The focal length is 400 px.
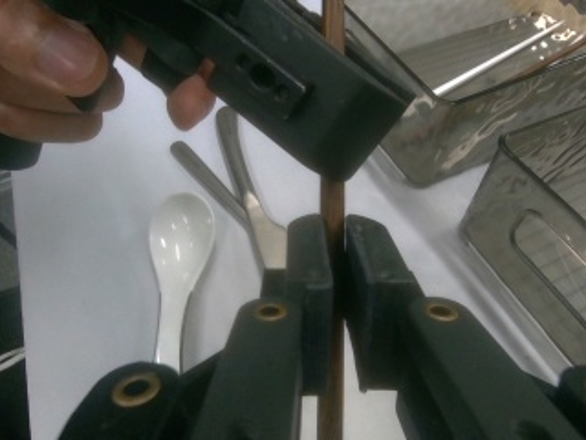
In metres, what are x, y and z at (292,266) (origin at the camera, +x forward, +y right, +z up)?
(0.076, 0.000, -0.009)

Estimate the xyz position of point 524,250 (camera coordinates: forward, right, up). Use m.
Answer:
(0.209, 0.123, -0.016)

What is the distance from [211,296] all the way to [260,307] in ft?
0.59

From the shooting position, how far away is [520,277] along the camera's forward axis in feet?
0.71

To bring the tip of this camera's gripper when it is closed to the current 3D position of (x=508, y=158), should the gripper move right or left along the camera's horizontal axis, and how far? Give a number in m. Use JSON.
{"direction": "right", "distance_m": 0.096}

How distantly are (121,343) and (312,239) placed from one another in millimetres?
187

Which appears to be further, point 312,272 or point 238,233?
point 238,233

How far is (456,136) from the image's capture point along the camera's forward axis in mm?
244

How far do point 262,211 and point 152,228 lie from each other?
0.232 ft

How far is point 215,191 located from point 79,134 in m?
0.12

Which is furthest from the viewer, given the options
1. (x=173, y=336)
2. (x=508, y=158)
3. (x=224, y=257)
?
(x=224, y=257)

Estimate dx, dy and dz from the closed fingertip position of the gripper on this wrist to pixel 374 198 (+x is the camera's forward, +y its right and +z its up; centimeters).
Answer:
(16.5, 4.7, 2.3)

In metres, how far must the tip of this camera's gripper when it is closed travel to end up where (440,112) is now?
0.15

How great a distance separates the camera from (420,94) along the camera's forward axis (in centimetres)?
23.1

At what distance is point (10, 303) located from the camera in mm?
373

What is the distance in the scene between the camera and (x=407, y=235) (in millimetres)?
259

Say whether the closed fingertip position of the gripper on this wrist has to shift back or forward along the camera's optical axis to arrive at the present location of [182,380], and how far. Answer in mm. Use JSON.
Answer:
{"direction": "back", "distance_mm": 52}

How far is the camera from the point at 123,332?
0.754 feet

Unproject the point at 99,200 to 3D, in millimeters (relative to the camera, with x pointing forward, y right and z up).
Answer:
(288, -139, 14)

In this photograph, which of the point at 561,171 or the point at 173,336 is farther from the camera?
the point at 561,171

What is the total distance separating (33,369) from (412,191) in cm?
25.8

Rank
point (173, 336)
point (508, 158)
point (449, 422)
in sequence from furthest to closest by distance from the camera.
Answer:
point (173, 336), point (508, 158), point (449, 422)

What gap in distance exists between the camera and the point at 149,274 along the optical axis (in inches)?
9.91

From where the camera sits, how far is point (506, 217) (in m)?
0.21

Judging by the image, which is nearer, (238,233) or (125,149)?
(238,233)

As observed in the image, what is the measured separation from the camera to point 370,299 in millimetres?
74

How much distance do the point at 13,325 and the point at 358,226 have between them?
387 millimetres
